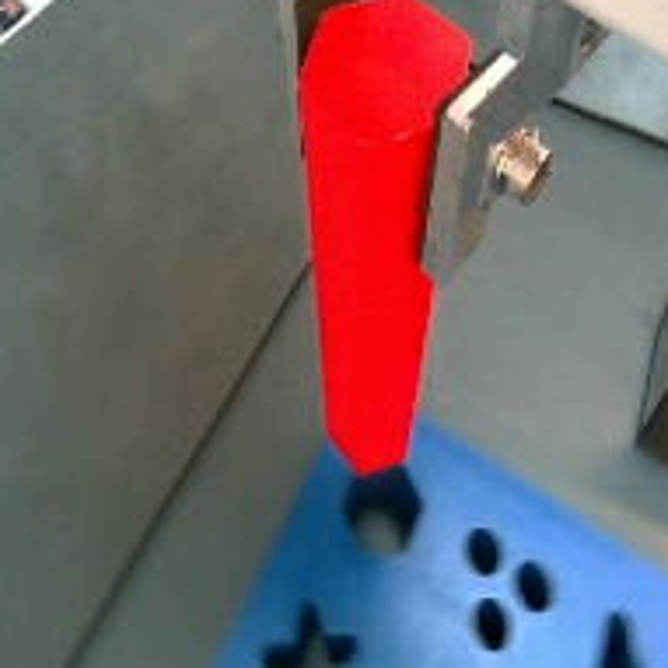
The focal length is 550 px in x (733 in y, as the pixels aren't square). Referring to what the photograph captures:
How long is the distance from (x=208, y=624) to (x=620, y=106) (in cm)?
45.7

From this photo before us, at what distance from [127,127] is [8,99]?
6.6 cm

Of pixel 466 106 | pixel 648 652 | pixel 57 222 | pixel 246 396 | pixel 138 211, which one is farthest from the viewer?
pixel 246 396

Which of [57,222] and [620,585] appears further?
[57,222]

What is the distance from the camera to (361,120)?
4.47 inches

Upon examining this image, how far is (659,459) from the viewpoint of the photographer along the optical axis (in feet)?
1.137

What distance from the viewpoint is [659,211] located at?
437 mm

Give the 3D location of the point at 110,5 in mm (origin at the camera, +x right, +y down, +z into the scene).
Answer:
(-140, -154, 334)

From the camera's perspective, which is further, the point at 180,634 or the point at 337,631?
the point at 180,634

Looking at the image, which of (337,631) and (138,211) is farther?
(138,211)

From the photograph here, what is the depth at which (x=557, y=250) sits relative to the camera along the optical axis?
42.6 cm

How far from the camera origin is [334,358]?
0.185 meters

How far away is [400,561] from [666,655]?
126 millimetres

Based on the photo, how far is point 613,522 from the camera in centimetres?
33.1

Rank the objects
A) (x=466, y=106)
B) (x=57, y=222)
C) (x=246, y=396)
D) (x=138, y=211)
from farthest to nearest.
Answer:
(x=246, y=396), (x=138, y=211), (x=57, y=222), (x=466, y=106)

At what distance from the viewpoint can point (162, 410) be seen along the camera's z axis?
13.63 inches

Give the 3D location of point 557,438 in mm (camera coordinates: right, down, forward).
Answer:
(146, 51, 357)

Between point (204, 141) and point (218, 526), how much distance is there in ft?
0.629

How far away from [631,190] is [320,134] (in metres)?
0.418

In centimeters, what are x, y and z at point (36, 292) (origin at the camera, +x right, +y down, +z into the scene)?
(-16.3, -1.7, 30.2)

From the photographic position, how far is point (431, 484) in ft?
0.973

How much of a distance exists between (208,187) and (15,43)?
4.96 inches

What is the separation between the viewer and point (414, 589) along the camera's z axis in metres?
0.274
